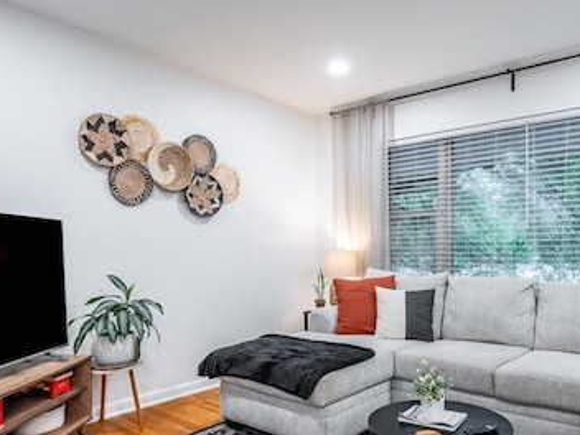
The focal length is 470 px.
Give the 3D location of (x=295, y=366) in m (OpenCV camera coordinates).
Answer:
(0.04, 0.82, 2.53)

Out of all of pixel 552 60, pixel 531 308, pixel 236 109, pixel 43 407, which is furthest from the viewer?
pixel 236 109

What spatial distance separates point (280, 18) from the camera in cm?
309

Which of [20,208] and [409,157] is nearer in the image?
[20,208]

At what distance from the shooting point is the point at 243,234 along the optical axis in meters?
4.27

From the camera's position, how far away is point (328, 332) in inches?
141

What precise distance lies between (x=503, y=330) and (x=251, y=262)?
2.26m

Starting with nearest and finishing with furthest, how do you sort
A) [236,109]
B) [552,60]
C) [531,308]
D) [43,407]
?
[43,407] → [531,308] → [552,60] → [236,109]

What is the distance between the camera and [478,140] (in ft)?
13.1

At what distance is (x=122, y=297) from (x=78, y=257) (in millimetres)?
389

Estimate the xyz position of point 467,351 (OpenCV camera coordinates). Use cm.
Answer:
(113, 85, 279)

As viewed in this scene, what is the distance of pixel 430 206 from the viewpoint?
168 inches

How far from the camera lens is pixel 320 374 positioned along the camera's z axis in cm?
241

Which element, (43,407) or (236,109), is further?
(236,109)

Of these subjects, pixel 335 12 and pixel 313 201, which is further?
pixel 313 201

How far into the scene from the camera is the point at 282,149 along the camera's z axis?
471cm

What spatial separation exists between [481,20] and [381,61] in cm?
86

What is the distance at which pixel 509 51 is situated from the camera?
11.3ft

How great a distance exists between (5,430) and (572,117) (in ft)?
13.3

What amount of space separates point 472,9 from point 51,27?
8.57 feet

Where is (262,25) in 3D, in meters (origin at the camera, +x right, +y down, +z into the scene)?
(-0.15, -1.22, 3.19)

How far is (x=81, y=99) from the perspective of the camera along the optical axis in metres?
3.36

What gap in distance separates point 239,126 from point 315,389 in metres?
2.63
